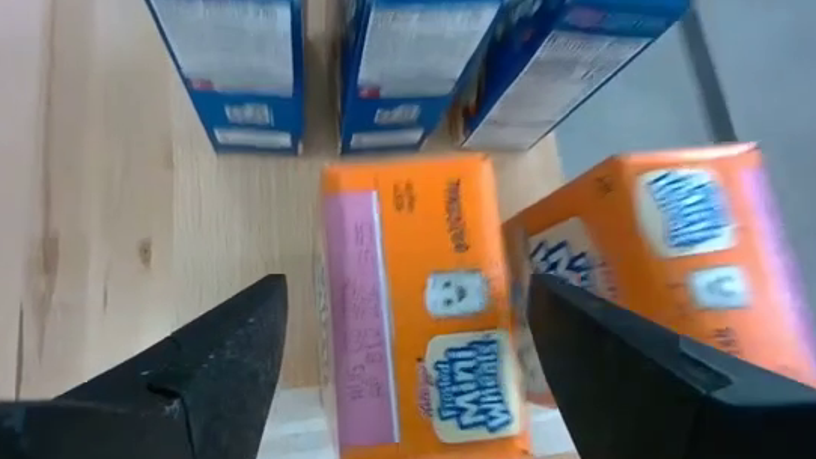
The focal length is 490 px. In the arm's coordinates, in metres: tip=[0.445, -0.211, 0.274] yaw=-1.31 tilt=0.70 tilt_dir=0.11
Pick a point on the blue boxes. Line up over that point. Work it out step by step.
Blue boxes: at (392, 39)
Going straight down, the gripper lands at: (422, 301)
Offset right in the picture: about -0.004 m
Offset up in the picture: about 0.081 m
Picture right, in the arm's axes = (cos(yaw), sin(yaw)) = (cos(-1.31), sin(-1.31)) = (0.258, -0.966)
Picture up, in the arm's axes = (-sin(yaw), cos(yaw)) = (0.966, 0.258)
Move = offset right * picture right + offset up * picture up = -0.004 * (0.258, -0.966) + 0.081 * (0.966, 0.258) = (0.077, 0.025) m
Goal = tip + move = (0.445, -0.211) + (0.077, 0.025) = (0.522, -0.186) m
Distance to move = sqrt(0.077^2 + 0.025^2) = 0.081 m
Lined up already (within 0.02 m)? 0.081 >= 0.02, so no
